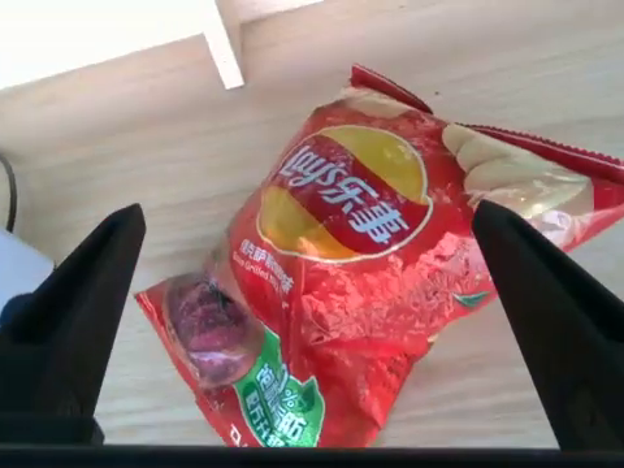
[request] Where in the image can you see the chips bag? Answer "missing" if you can't see it.
[reply] (x=388, y=260)
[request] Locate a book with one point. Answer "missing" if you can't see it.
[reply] missing
